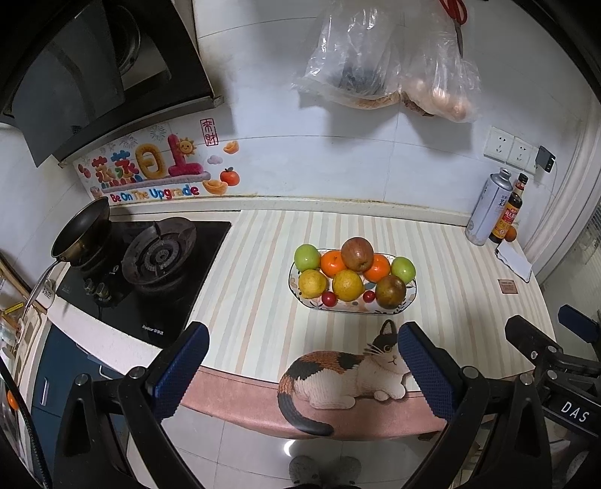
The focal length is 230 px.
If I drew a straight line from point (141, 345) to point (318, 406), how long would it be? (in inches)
It comes to 16.3 inches.
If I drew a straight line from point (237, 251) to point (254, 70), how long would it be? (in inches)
It comes to 18.0 inches.
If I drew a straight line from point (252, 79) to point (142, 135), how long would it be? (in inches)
It comes to 15.8 inches.
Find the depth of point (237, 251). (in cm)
59.0 centimeters from the camera.
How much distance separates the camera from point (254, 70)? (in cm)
About 38.3 centimeters.
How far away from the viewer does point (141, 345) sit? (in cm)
Close to 41.0 centimeters.
